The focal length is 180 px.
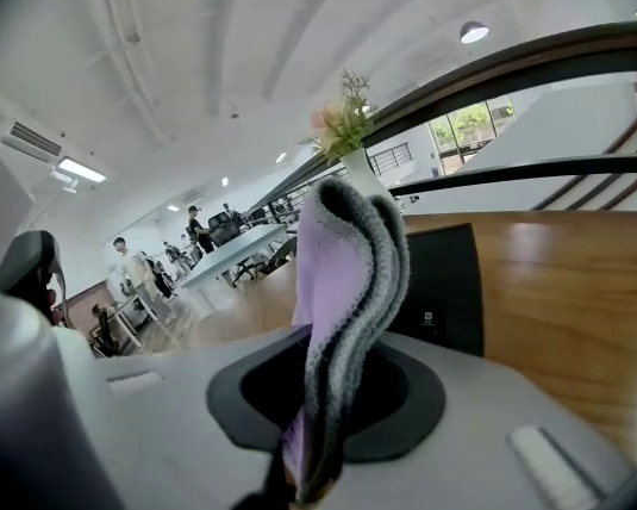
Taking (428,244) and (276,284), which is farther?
(276,284)

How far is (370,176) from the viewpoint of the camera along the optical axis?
14.35 inches

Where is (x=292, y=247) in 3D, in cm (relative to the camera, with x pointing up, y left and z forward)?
(4.9, 16.8, 115.3)

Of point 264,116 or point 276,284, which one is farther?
point 264,116

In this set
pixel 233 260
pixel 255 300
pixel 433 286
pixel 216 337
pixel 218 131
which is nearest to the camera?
pixel 433 286

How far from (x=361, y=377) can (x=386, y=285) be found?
4.5 centimetres

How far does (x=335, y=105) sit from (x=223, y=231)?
3.182 m

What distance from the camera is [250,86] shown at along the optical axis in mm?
3218

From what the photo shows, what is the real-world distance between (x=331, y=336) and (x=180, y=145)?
5.966 metres

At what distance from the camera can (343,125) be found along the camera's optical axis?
0.277 metres

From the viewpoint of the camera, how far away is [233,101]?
3462 millimetres

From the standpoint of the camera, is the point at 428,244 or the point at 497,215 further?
the point at 497,215

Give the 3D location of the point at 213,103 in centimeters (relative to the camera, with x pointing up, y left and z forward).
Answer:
(354.3, 259.4, 315.5)

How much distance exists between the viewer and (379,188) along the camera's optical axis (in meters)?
0.369

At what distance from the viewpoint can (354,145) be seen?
32.9cm

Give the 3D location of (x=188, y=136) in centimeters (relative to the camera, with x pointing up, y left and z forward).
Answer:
(301.9, 349.4, 364.3)

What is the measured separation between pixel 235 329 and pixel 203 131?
5.646 metres

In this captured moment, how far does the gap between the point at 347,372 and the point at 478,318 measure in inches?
3.78

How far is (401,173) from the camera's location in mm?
6081

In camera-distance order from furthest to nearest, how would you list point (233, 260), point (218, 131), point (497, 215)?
point (218, 131), point (233, 260), point (497, 215)

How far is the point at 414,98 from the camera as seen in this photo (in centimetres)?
30.6

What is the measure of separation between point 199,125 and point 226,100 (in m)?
0.974

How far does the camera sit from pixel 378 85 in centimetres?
412.3
